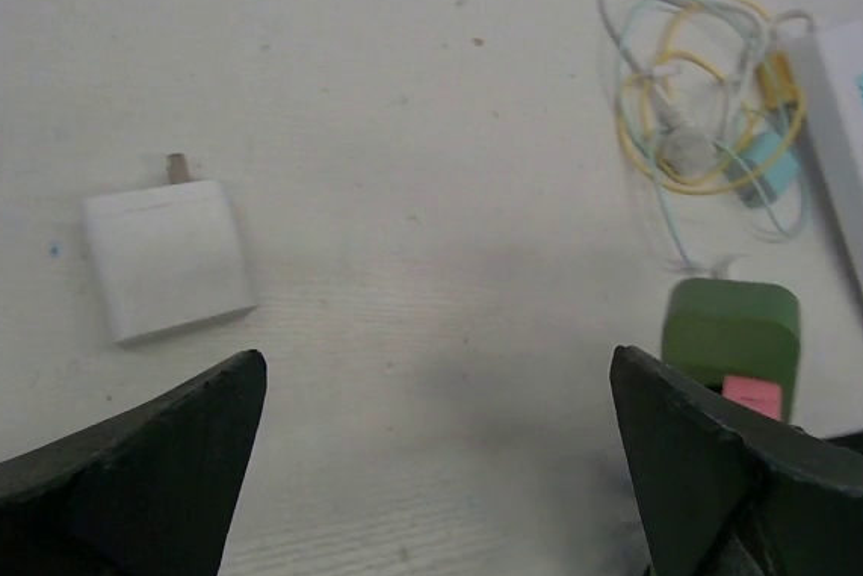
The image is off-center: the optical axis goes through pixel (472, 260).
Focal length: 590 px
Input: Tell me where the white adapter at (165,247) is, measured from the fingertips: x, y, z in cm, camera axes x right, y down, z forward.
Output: (-11.0, -3.0, 7.7)
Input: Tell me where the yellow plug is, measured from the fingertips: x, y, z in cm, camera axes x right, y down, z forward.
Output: (25.4, -17.0, 32.4)
